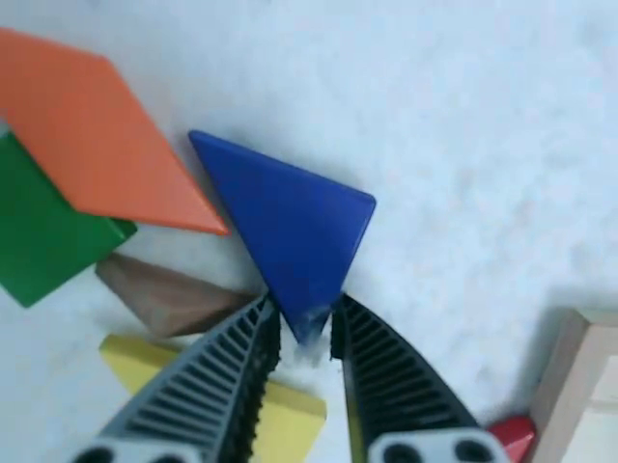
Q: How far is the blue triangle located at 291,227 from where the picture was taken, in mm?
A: ~104 millimeters
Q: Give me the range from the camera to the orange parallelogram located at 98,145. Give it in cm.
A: ~9.4 centimeters
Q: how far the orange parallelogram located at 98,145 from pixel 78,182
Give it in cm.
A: ~0.9 centimeters
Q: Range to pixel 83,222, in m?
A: ~0.103 meters
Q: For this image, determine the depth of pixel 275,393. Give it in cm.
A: ~13.1 centimeters
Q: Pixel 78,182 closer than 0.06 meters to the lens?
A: no
